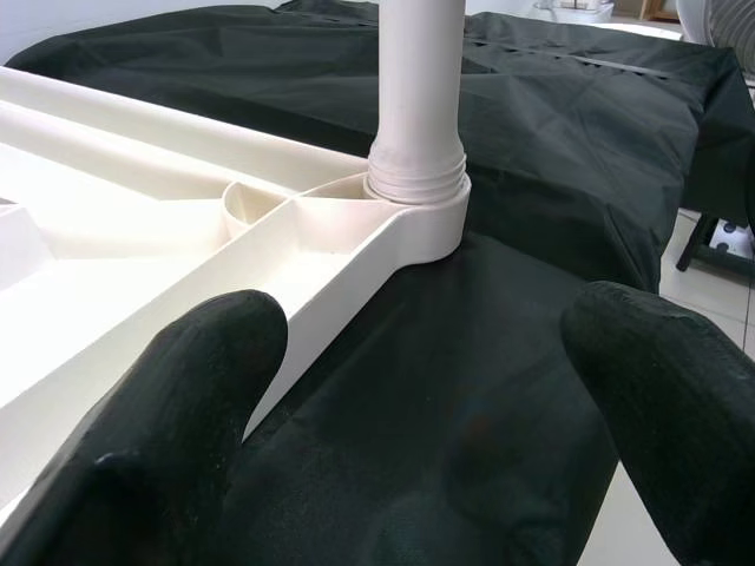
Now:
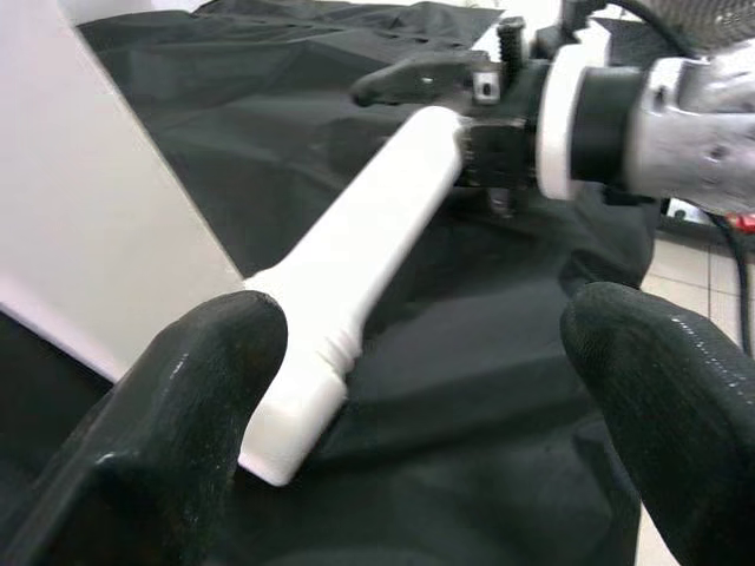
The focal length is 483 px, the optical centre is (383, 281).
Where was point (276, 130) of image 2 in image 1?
[347, 101]
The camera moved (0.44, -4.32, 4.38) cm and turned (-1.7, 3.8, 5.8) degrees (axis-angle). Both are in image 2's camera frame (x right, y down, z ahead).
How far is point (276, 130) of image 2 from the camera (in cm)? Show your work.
In image 1: (347, 101)
Lens distortion: small
Without the rotation = (347, 101) rotated by (1.7, -3.8, -5.8) degrees = (295, 89)
Shift in y = 89 - 130 = -41 px
Pixels from centre = 89 - 281 = -192 px
Depth = (focal length × move down - pixels from centre × move ahead) / shift = (483 × (-4.32) - (-192) × 4.38) / (-41) = (-2086.56 - (-840.96)) / (-41) = -1245.6 / (-41) = 30.4 cm
